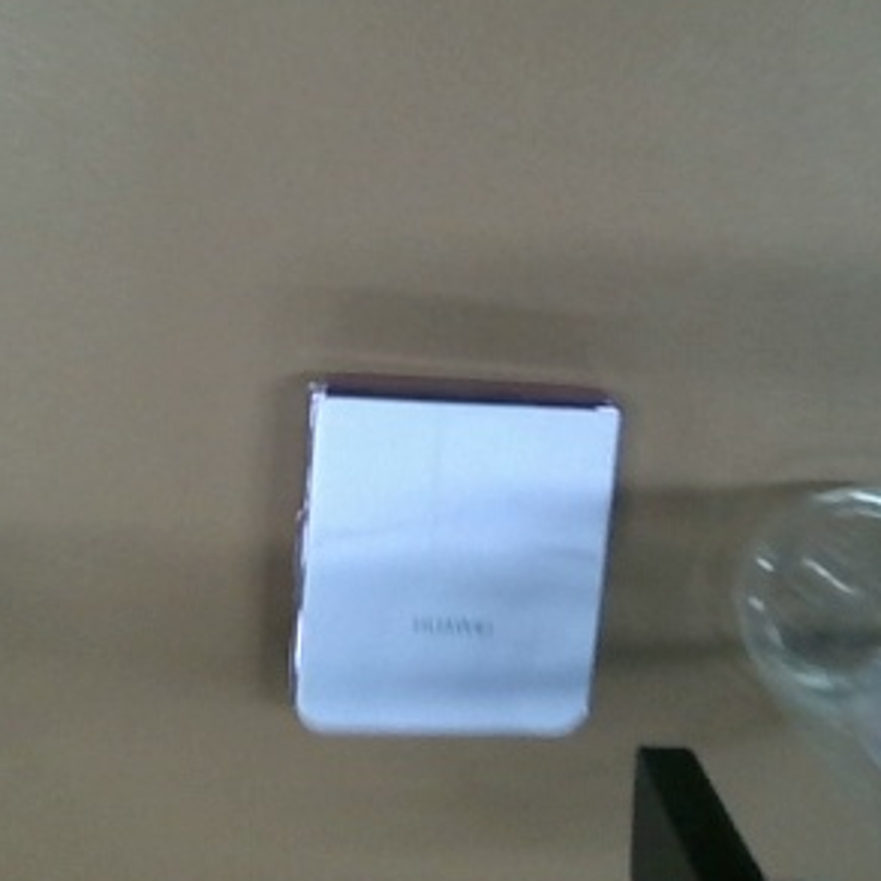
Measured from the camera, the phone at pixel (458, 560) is 0.283 meters away.
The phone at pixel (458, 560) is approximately 0.076 meters in width.
